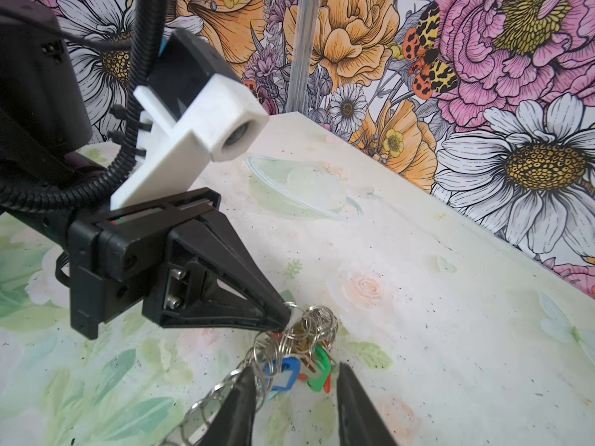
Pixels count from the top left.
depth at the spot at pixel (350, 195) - 0.521 m
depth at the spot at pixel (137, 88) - 0.118 m
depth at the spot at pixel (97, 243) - 0.111 m
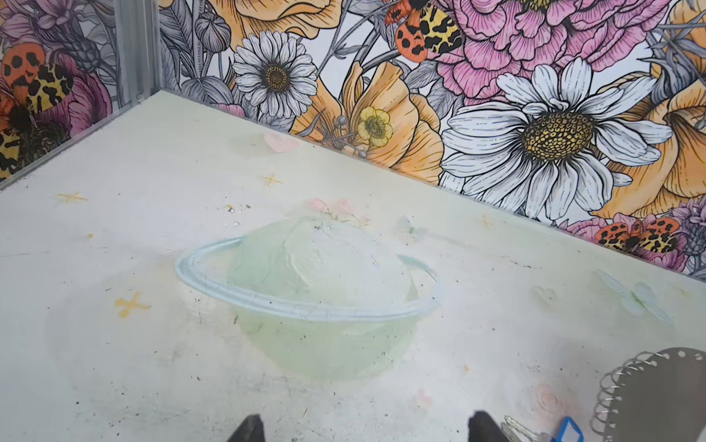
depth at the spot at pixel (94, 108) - 0.495 m
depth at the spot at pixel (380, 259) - 0.404 m
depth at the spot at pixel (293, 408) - 0.254 m
